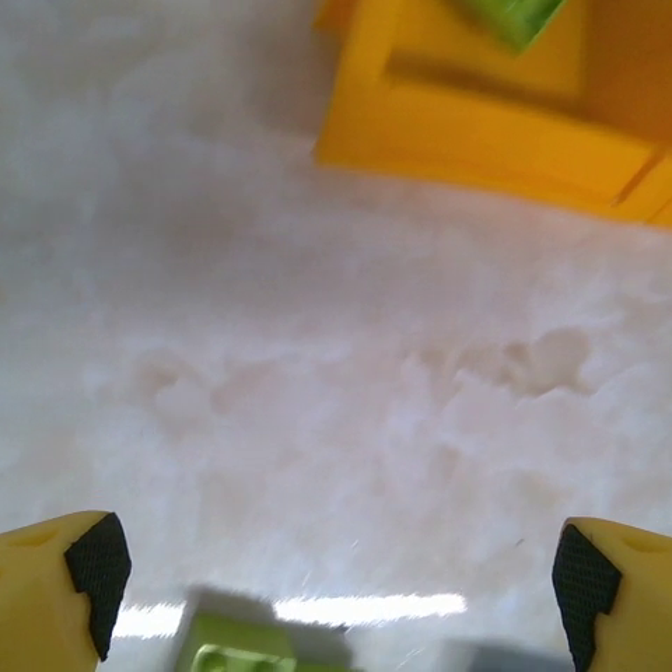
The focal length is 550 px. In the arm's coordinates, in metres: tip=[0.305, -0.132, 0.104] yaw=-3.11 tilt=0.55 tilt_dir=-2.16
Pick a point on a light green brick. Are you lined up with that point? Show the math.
Light green brick: pixel (247, 647)
Going straight down, the gripper lands at: (243, 439)
Offset right in the image ≈ -0.001 m
Offset up in the image ≈ -0.063 m
Image right, in the arm's axes = (cos(yaw), sin(yaw)) = (cos(-3.11), sin(-3.11)) = (-1.000, -0.032)
Image up, in the arm's axes = (-sin(yaw), cos(yaw)) = (0.032, -1.000)
Move = offset right × image right + offset up × image up = -0.001 × (-1.000, -0.032) + (-0.063) × (0.032, -1.000) = (-0.001, 0.063) m
New position = tip + move = (0.305, -0.132) + (-0.001, 0.063) = (0.304, -0.069) m
Distance to move = √((-0.001)² + 0.063²) = 0.063 m
Lined up (within 0.02 m)? 0.063 ≥ 0.02, so no
